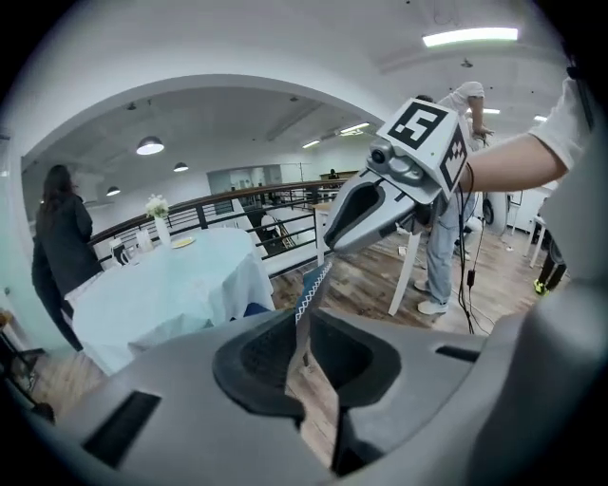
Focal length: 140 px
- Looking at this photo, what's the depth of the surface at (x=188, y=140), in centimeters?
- 343.4 cm.
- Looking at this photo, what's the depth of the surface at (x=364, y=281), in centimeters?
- 141.3 cm.
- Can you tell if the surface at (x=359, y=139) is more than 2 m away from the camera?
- Yes.
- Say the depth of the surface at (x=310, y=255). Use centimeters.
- 187.2 cm.
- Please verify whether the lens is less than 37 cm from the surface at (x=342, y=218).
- Yes.
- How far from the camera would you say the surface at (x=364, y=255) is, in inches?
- 74.6 in.
